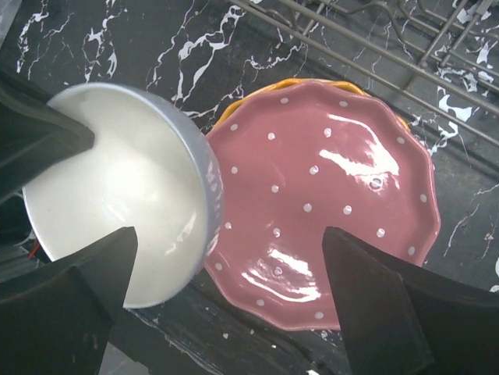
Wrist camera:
how much do we shift the wrist sideways to center the fingers on the white bowl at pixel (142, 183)
Measure in cm. Number only. Use signs: + is right. -5.6
Going 20 centimeters along the direction the fingers point: short of the pink dotted scalloped plate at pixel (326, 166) still? (yes/no) No
How much further along its pointing direction must the tool tip go to reach the level of the white bowl (cm)? Number only. 6.3
Does the pink dotted scalloped plate appear on the right-hand side relative to the gripper? (yes/no) Yes
